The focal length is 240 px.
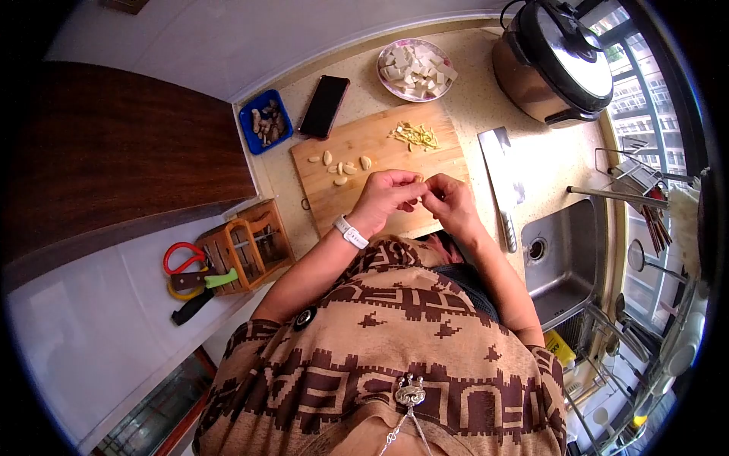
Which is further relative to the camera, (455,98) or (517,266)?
(517,266)

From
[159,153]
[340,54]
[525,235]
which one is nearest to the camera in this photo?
[159,153]

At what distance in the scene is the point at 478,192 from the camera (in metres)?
0.51

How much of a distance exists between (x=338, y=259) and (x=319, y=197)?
9.48 inches

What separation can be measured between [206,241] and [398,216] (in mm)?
429

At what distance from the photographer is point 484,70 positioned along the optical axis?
1.431 feet

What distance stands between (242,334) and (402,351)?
0.681 feet

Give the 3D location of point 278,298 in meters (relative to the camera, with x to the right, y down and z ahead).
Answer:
(-0.122, 0.105, 0.330)

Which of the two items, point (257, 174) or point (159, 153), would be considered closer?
point (159, 153)

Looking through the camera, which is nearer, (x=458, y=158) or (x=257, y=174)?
(x=458, y=158)

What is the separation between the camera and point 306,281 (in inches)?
13.34

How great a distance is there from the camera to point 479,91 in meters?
0.45

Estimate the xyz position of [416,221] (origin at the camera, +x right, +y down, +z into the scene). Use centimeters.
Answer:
(13.6, -1.7, 54.4)

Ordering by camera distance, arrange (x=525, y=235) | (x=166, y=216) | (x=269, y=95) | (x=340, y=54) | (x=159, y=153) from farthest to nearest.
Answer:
(x=525, y=235) > (x=269, y=95) > (x=340, y=54) > (x=166, y=216) > (x=159, y=153)

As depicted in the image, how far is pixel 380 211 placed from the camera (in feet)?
1.13

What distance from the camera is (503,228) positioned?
496 mm

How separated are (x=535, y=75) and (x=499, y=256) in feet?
1.35

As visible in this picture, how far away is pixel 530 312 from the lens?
285 mm

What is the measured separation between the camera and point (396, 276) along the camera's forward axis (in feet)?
1.09

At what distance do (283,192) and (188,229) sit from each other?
264mm

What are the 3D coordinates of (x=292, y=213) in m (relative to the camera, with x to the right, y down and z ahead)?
(-0.171, -0.040, 0.589)

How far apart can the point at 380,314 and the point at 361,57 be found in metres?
0.58

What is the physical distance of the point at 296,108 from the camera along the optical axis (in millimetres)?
526
